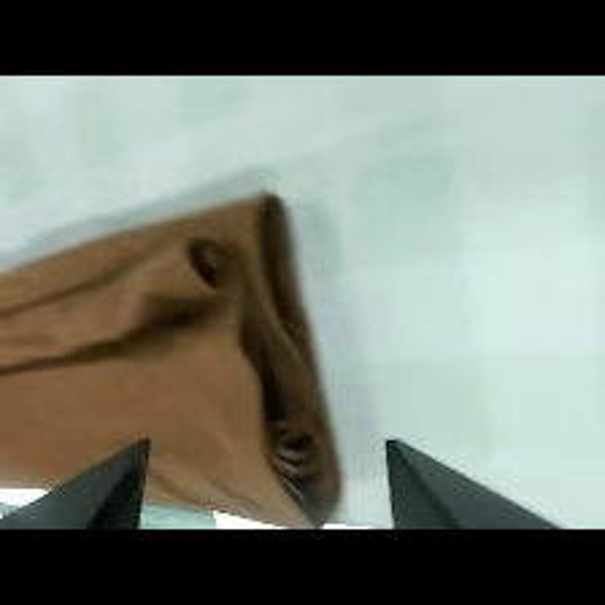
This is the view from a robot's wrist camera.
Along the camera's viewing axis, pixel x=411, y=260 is 24 centimeters out.
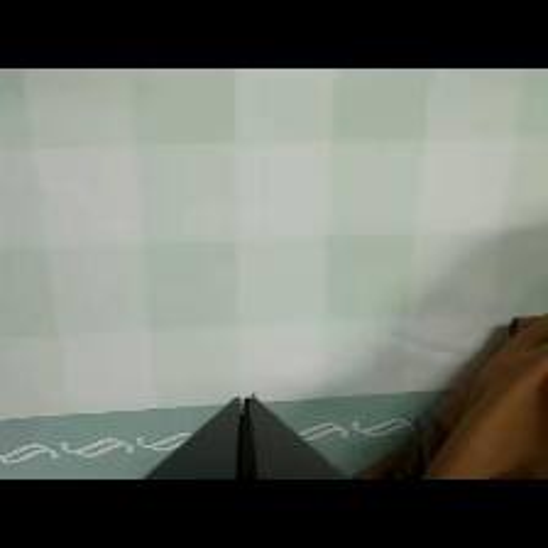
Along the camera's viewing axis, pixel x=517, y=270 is 27 centimeters out.
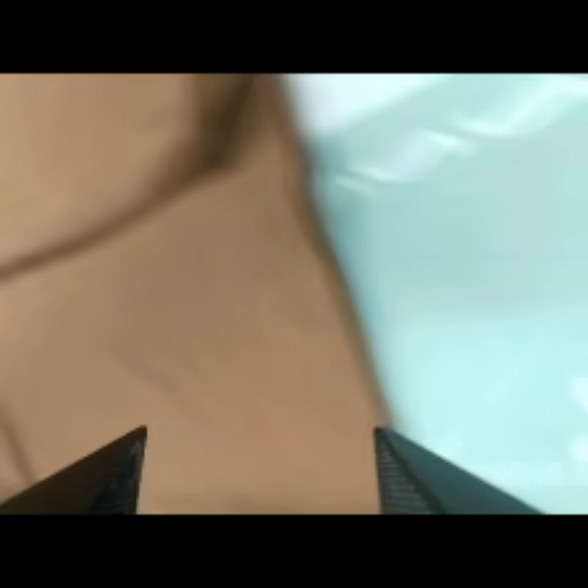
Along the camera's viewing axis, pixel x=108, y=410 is 35 centimeters out.
